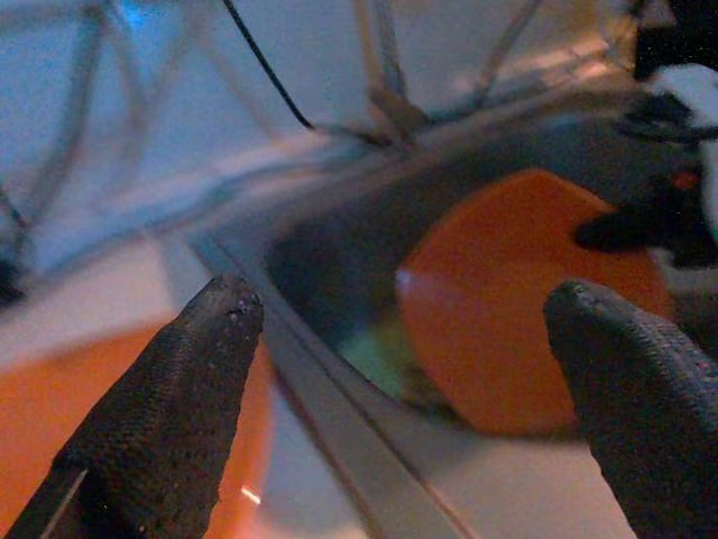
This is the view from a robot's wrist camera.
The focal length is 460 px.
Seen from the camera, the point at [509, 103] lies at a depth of 0.610 metres.
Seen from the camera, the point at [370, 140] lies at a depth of 0.542 metres.
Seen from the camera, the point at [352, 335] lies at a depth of 0.498 metres.
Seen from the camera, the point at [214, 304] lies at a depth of 0.085 metres.
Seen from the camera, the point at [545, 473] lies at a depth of 0.157 metres.
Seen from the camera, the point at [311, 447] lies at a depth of 0.191 metres.
